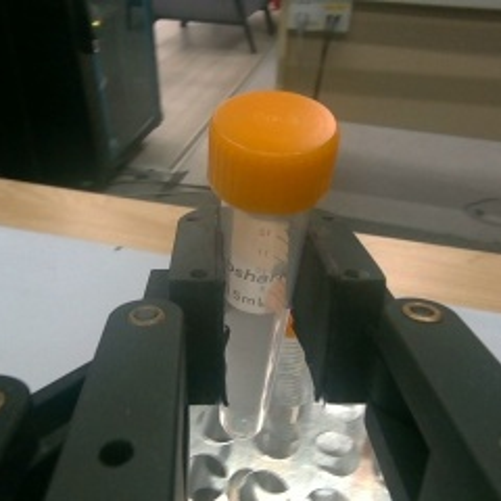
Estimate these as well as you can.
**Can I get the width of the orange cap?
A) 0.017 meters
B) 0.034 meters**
A) 0.017 meters

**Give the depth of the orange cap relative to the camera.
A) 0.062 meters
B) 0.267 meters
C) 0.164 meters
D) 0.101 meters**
A) 0.062 meters

